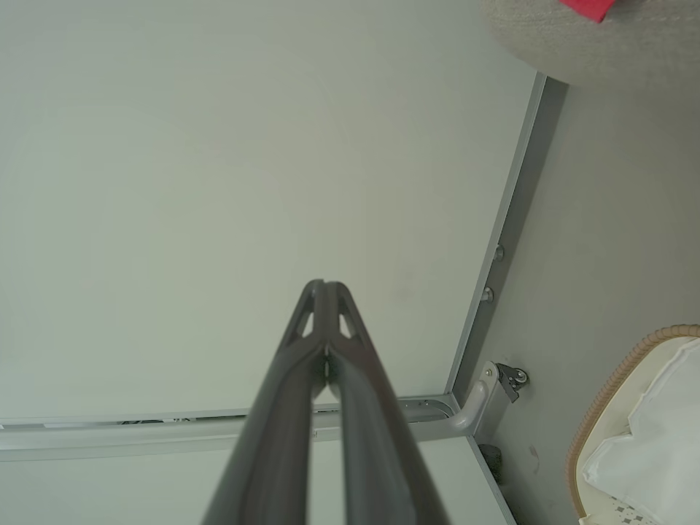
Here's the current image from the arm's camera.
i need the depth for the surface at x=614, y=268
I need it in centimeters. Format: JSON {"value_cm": 56.2}
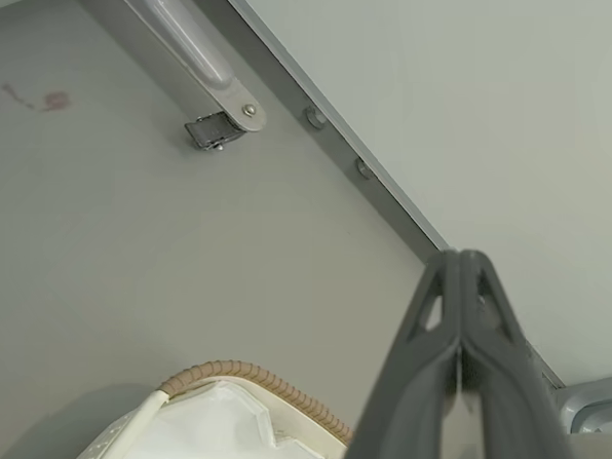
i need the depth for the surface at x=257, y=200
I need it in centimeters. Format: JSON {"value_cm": 66.5}
